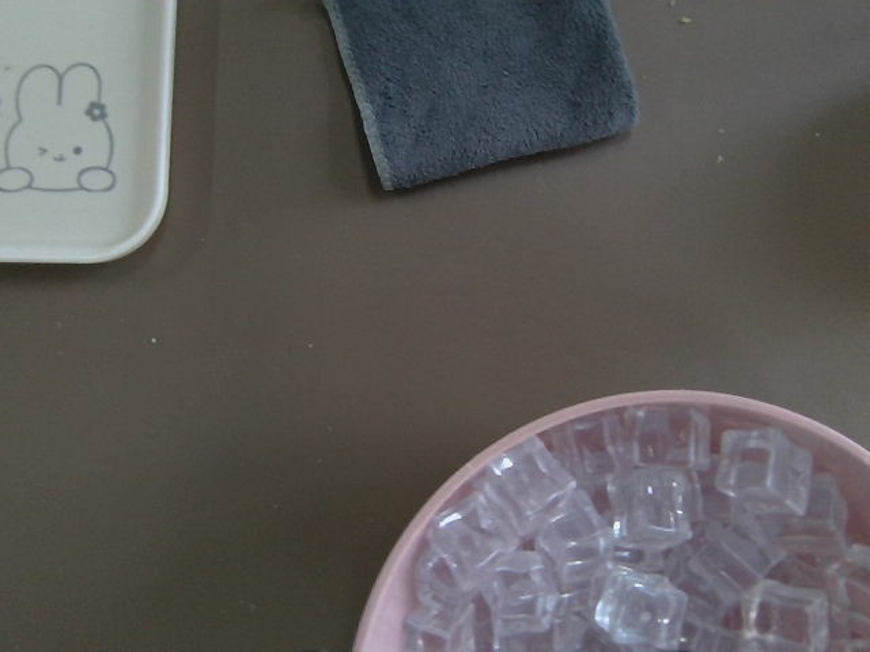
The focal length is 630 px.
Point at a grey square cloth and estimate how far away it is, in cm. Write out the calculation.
Location: (466, 84)
Endpoints: (355, 96), (616, 31)
Size in pixels = sqrt((616 - 355)**2 + (96 - 31)**2) = 269 px
Physical size ~ 12.1 cm
Distance = focal length * physical size / size in pixels = 630 * 12.1 / 269 = 28.3 cm
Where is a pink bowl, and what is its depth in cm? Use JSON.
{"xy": [838, 454], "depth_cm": 19.5}
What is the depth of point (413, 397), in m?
0.295
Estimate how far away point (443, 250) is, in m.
0.297
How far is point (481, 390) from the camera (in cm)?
29.4
